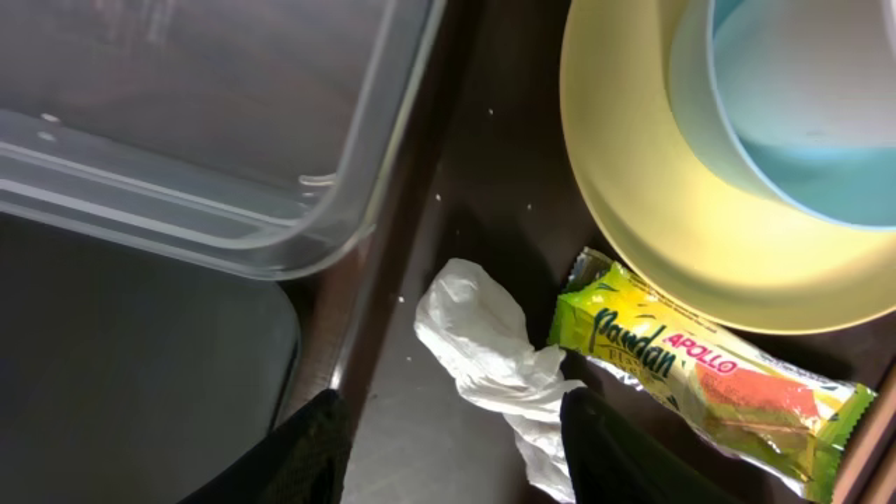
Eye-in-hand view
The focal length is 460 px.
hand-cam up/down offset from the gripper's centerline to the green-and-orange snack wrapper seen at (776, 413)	down 7.3 cm
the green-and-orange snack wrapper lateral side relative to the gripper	right
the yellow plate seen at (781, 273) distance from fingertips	16.7 cm
